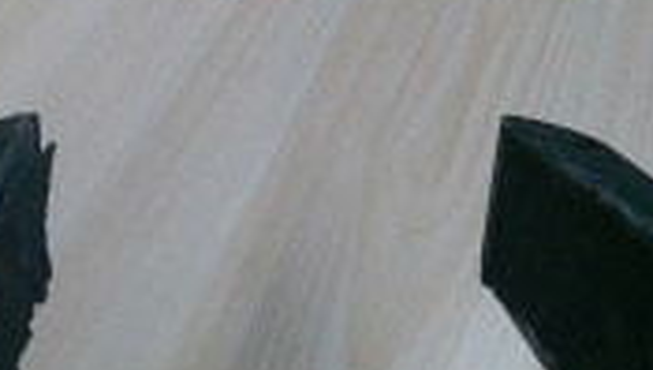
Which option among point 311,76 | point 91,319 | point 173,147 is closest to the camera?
point 91,319

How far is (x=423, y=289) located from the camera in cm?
18.5

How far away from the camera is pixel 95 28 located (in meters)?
0.205

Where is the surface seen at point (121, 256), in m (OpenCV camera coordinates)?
(-0.045, 0.015, 0.173)

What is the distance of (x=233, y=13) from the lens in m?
0.218

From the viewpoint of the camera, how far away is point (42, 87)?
0.191m

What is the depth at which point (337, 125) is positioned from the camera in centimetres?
20.5

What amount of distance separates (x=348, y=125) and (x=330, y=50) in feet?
0.081

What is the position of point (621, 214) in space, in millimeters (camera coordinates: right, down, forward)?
(28, 3, 84)

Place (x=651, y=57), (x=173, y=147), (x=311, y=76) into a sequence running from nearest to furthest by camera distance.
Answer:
(x=173, y=147)
(x=311, y=76)
(x=651, y=57)

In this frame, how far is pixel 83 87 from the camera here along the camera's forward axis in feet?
0.637

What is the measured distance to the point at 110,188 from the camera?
0.181 m

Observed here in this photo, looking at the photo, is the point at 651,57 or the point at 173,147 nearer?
the point at 173,147

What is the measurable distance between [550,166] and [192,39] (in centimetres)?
13.5

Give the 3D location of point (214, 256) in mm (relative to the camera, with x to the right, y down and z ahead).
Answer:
(-25, 15, 178)

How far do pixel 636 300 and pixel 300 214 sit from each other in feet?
0.369

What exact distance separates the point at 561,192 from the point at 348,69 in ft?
0.421

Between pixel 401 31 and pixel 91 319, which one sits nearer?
pixel 91 319

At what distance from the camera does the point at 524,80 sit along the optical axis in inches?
8.91

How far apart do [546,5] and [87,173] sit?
143mm

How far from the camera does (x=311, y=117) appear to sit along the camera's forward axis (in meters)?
0.204

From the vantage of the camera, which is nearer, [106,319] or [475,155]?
[106,319]
